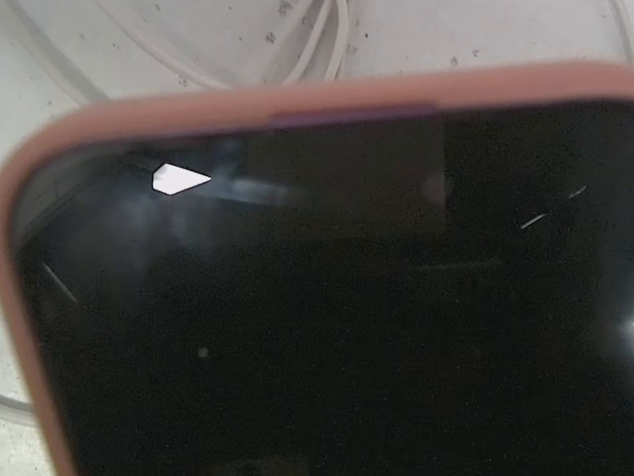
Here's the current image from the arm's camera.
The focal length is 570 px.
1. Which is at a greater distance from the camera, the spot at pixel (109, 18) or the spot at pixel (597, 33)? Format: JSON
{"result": "spot at pixel (597, 33)"}
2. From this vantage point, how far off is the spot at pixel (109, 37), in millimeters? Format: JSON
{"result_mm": 220}
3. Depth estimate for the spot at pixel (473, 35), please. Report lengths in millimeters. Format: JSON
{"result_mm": 257}
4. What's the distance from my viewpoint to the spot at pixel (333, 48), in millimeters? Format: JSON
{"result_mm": 238}
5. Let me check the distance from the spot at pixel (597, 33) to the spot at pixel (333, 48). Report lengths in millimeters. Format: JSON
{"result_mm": 142}
